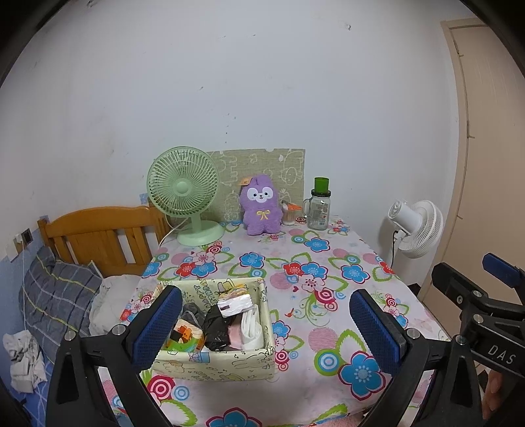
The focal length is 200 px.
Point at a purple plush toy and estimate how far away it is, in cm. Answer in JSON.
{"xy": [261, 205], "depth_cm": 69.0}
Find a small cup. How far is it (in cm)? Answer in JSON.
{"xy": [289, 213], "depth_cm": 75.1}
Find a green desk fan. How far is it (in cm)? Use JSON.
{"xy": [184, 194], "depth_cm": 52.5}
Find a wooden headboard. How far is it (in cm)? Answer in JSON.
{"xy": [98, 236], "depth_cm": 72.6}
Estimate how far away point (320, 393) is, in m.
0.226
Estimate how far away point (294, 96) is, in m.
0.637
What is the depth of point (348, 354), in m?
0.285
